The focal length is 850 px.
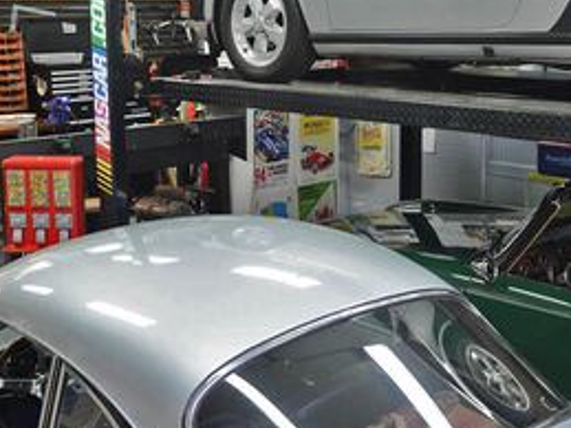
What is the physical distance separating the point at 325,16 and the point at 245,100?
539mm

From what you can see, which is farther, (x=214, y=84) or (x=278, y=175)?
(x=278, y=175)

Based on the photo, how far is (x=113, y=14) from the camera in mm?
3743

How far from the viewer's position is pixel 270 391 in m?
1.67

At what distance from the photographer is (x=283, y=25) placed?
351cm

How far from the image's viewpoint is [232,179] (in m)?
6.76

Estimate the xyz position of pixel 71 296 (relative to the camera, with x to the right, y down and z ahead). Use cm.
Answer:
(-46, 18, 195)

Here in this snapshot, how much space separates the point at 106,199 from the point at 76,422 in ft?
7.79

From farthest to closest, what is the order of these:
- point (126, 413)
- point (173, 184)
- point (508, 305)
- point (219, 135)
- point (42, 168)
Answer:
point (173, 184)
point (219, 135)
point (42, 168)
point (508, 305)
point (126, 413)

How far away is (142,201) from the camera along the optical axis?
6.47 meters

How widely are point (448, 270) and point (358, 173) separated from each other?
437 cm

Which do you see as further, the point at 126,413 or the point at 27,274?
the point at 27,274

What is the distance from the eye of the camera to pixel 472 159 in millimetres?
7426

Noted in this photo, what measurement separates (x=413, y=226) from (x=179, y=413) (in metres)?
2.67

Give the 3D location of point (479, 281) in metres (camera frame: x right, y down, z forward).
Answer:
(0.78, 0.27, 3.41)

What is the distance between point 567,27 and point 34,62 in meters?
6.78

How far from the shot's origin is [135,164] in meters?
5.50

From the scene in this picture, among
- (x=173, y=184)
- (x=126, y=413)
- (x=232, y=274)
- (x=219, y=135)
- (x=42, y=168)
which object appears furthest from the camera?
(x=173, y=184)

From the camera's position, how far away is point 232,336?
67.8 inches

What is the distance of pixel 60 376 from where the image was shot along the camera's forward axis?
1829 millimetres

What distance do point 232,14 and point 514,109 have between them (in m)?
1.51

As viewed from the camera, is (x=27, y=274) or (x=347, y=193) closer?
(x=27, y=274)

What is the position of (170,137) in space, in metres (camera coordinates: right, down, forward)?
(-0.71, -0.49, 5.47)
